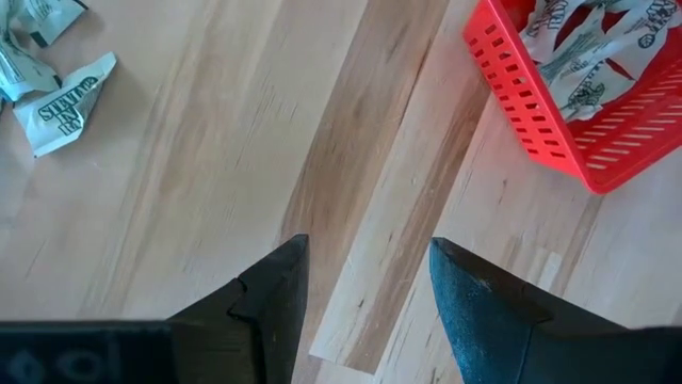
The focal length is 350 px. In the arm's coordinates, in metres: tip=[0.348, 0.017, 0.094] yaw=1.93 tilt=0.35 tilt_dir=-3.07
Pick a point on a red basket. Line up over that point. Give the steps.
Red basket: at (554, 117)
Where the gripper would land: (344, 225)
Offset right in the image ≈ 0.089 m
Offset up in the image ≈ 0.053 m
Image right, in the arm's axes = (cos(yaw), sin(yaw)) = (cos(1.93), sin(1.93)) = (-0.352, 0.936)
Image up, in the arm's axes = (-sin(yaw), cos(yaw)) = (-0.936, -0.352)
Move = offset right * image right + offset up * image up = 0.089 * (-0.352, 0.936) + 0.053 * (-0.936, -0.352) = (-0.081, 0.065) m
Goal = tip + move = (0.348, 0.017) + (-0.081, 0.065) = (0.267, 0.082) m
Length of the move = sqrt((-0.081)^2 + 0.065^2) = 0.104 m
Lined up before moving (within 0.02 m)? 0.104 >= 0.02, so no
